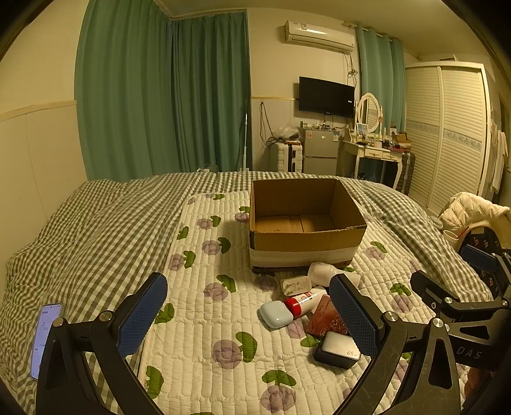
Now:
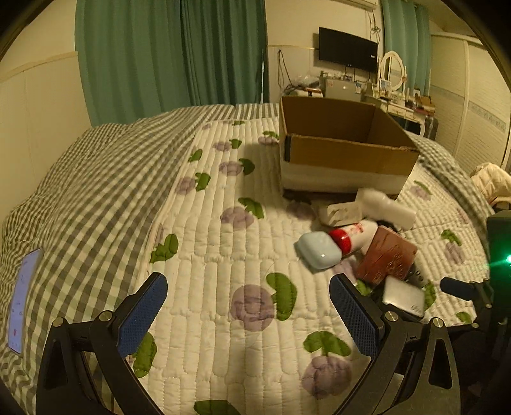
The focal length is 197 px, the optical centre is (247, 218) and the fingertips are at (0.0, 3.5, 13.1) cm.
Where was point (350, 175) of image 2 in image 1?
[304, 254]
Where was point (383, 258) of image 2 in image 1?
[327, 318]
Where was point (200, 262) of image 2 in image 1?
[190, 324]
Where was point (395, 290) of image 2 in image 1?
[334, 341]
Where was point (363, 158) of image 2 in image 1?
[314, 241]
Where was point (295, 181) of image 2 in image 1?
[260, 261]
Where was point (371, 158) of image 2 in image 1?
[320, 240]
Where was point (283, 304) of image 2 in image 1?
[247, 352]
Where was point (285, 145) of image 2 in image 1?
[250, 238]
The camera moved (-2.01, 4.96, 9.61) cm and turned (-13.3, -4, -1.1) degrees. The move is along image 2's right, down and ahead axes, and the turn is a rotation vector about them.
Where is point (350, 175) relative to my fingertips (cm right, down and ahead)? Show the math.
In image 1: (304, 254)
Lens distortion: too large to triangulate
Estimated depth ~ 24.6 cm
Right of the camera ~ 14.4 cm
Down from the camera ~ -6.0 cm
From the fingertips = (right, down, depth) - fingertips = (14.4, -6.0, 24.6) - (0.0, 3.5, 13.1) = (14.4, -9.5, 11.5) cm
Between the fingers? no
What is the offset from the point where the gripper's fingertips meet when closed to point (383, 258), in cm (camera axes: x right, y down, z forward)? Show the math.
In image 1: (327, 318)
Lens distortion: too large to triangulate
Estimated depth ~ 19.5 cm
Right of the camera ~ 16.6 cm
Down from the camera ~ 5.0 cm
From the fingertips = (right, down, depth) - fingertips = (16.6, 5.0, 19.5) - (0.0, 3.5, 13.1) = (16.6, 1.5, 6.4) cm
Between the fingers? no
